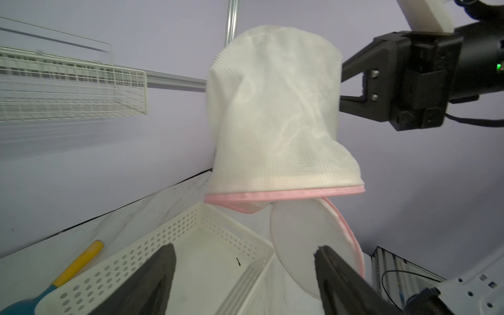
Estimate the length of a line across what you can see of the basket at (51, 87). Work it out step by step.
Physical span ≈ 12.2 cm
Edge pixels: (73, 58), (73, 118)
Span in the image = 118 − 58 = 60 px
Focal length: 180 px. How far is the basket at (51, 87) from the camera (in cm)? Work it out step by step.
Distance = focal length × physical span ÷ span in the image = 180 × 12.2 ÷ 60 = 36.6 cm
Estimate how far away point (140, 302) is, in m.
0.067
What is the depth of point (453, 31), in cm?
13.4
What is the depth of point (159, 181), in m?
0.656
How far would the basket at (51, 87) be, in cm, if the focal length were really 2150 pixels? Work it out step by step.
Distance = focal length × physical span ÷ span in the image = 2150 × 12.2 ÷ 60 = 437.2 cm
